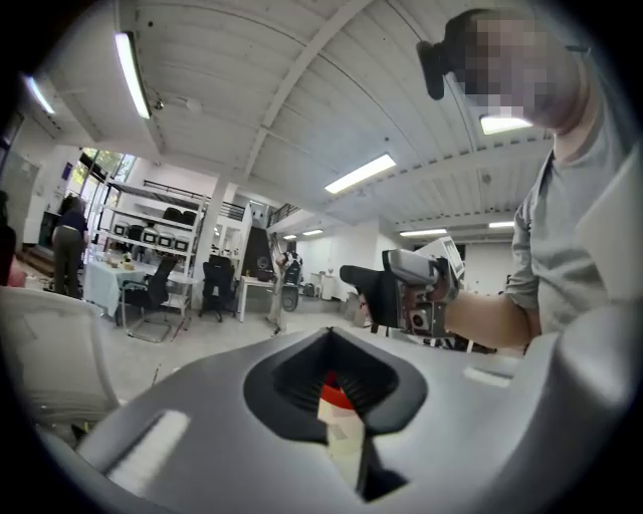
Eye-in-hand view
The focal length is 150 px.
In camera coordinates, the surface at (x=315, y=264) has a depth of 5.5 m.
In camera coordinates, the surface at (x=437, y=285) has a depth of 0.2 m.
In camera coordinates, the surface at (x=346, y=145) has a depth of 1.8 m.
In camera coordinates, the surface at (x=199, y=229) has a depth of 2.3 m.
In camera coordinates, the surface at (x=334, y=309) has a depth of 4.3 m.
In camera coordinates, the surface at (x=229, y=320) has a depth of 2.3 m.
